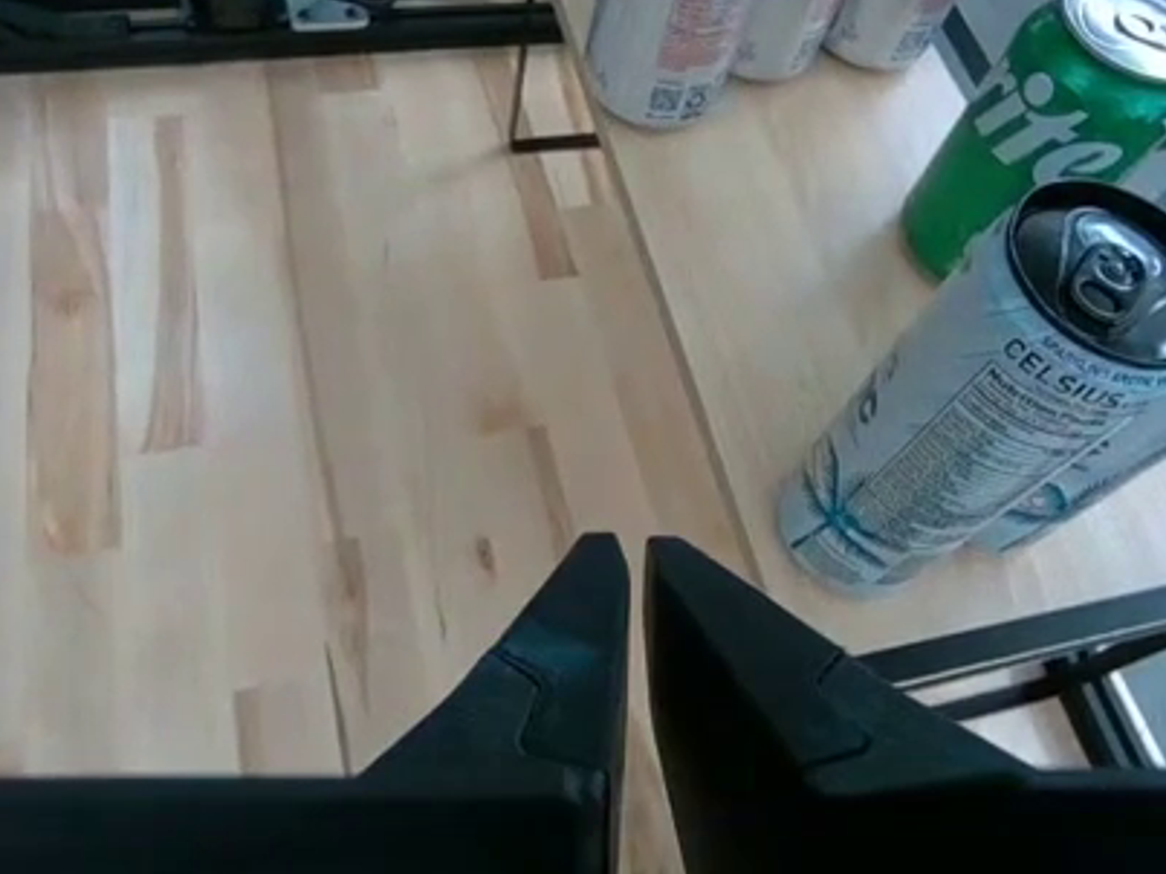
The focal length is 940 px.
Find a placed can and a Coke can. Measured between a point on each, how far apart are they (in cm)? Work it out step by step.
Placed can: at (1074, 319), depth ≈ 21.2 cm
Coke can: at (791, 24), depth ≈ 43.0 cm
Offset in the image plane ≈ 15.9 cm
Depth offset = 43.0 - 21.2 = 21.8 cm
Total distance = sqrt(offset in the image plane^2 + depth offset^2) = sqrt(15.9^2 + 21.8^2) = 27.0 cm
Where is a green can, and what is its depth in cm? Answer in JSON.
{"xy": [1074, 111], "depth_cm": 32.2}
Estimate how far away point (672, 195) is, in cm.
41.9
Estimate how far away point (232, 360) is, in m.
0.510
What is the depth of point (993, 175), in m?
0.359
